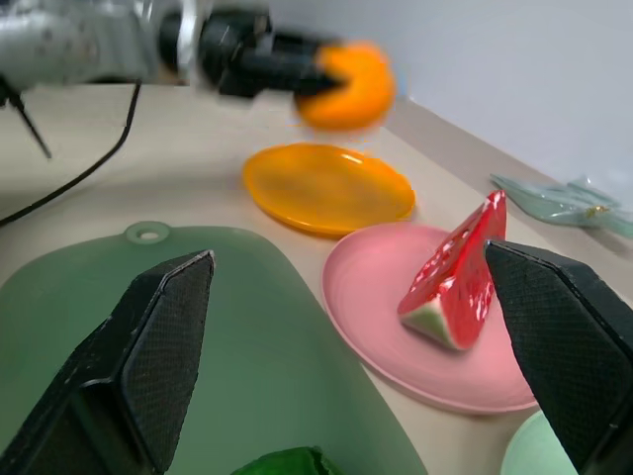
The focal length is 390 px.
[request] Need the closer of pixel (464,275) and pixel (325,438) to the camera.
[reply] For pixel (464,275) versus pixel (325,438), closer to the camera is pixel (325,438).
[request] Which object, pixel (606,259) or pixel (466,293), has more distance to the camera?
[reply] Between pixel (466,293) and pixel (606,259), the one that lies farther from the camera is pixel (606,259).
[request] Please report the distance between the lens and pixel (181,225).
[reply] From the viewpoint of this photo, pixel (181,225) is 0.365 m away.
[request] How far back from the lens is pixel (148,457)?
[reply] Pixel (148,457) sits 0.064 m from the camera.
